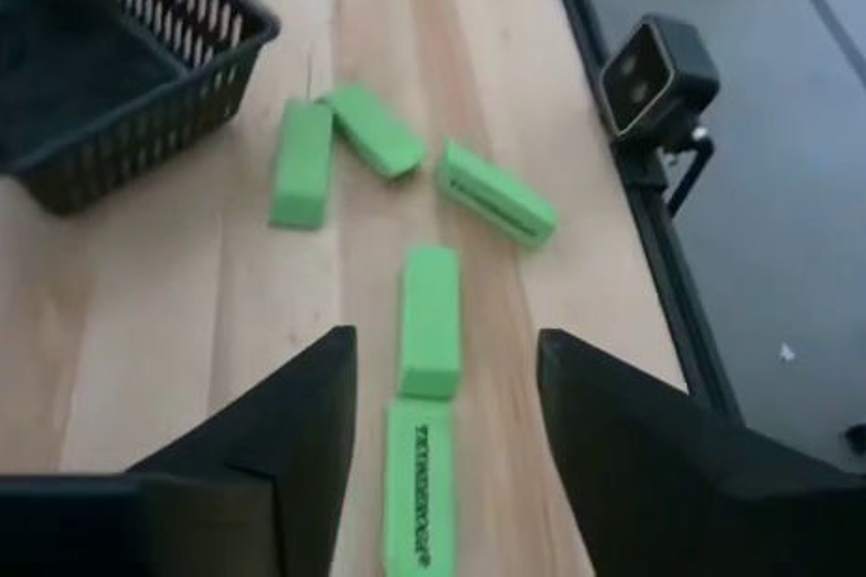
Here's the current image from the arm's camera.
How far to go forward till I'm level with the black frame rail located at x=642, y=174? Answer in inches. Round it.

Approximately 8 inches.

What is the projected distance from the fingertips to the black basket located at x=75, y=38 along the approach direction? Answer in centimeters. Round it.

19 centimeters in the pointing direction.

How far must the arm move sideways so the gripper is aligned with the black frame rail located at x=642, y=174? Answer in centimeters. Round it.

It comes to 11 centimeters to the right.

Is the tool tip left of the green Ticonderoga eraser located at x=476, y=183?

yep

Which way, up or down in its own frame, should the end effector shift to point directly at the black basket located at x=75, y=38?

Move up.

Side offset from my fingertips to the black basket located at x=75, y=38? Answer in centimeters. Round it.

That's 15 centimeters to the left.

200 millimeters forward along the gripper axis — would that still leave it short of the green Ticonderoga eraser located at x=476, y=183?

nope

